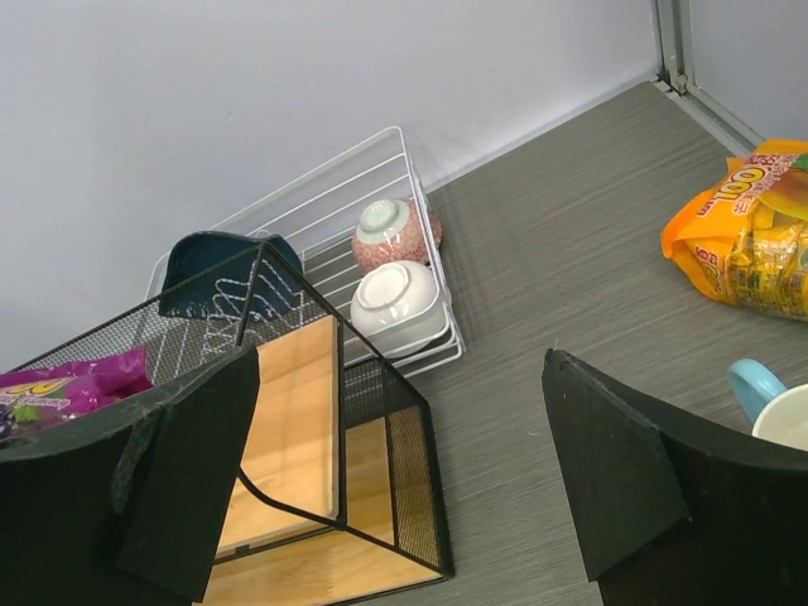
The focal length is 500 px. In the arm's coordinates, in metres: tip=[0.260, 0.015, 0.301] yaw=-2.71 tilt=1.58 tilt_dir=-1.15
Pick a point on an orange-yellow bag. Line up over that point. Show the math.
Orange-yellow bag: pixel (739, 236)
Spot straight below the gripper: (600, 566)
Offset right in the picture ≈ 0.160 m
Offset up in the picture ≈ 0.188 m
Picture right, in the arm's axes = (cos(yaw), sin(yaw)) = (cos(-2.71), sin(-2.71)) = (-0.908, -0.418)
Picture up, in the arm's axes = (-sin(yaw), cos(yaw)) = (0.418, -0.908)
Move = offset right × picture right + offset up × picture up = 0.160 × (-0.908, -0.418) + 0.188 × (0.418, -0.908) = (-0.067, -0.238) m
Target = tip + move = (0.260, 0.015) + (-0.067, -0.238) = (0.193, -0.223) m
Distance to move = √((-0.067)² + (-0.238)²) = 0.247 m
Already lined up (within 0.02 m)? 0.247 ≥ 0.02, so no
